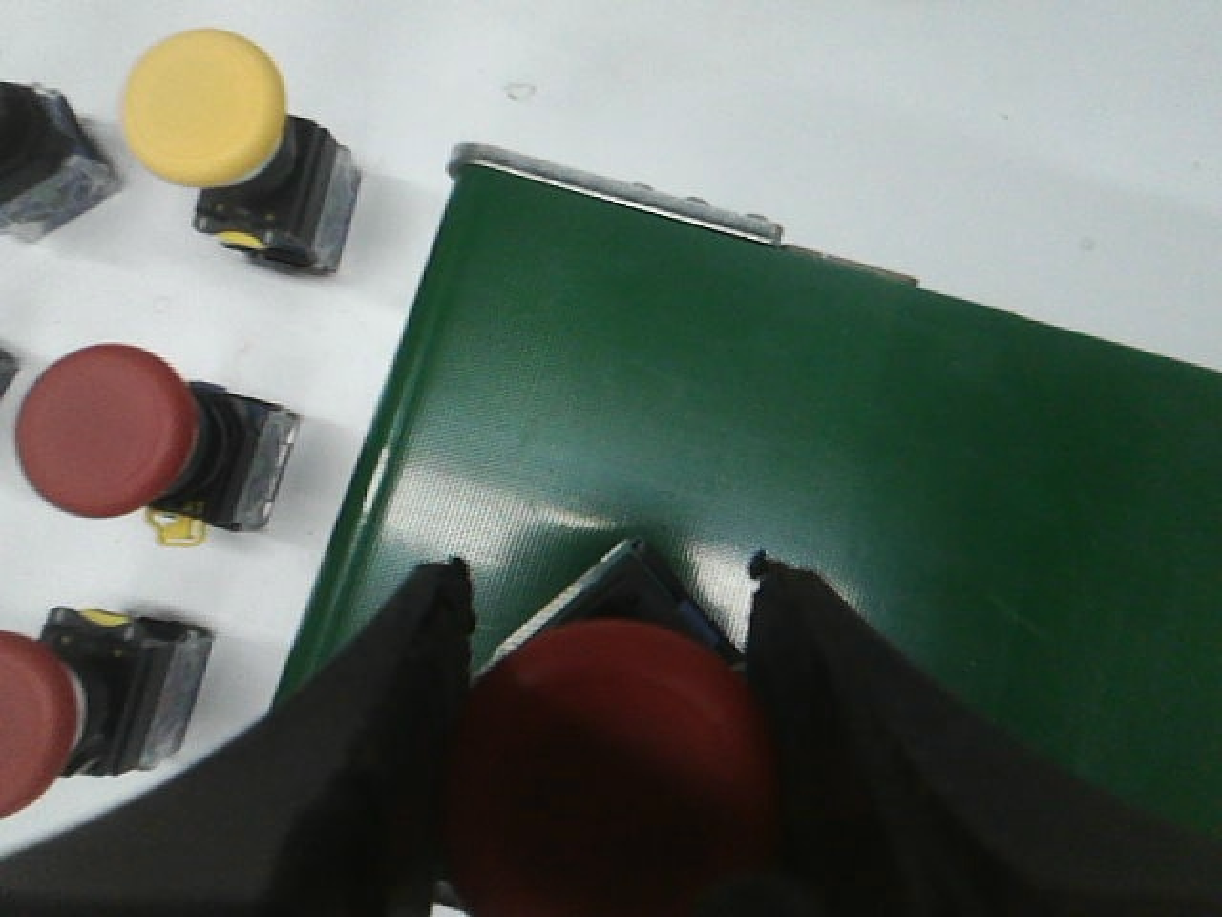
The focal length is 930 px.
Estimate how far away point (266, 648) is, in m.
0.267
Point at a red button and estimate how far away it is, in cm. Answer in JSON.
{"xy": [107, 421], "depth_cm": 20.3}
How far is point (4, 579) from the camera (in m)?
0.270
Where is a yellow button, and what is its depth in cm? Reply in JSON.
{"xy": [205, 109], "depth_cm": 21.4}
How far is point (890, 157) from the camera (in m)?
0.290
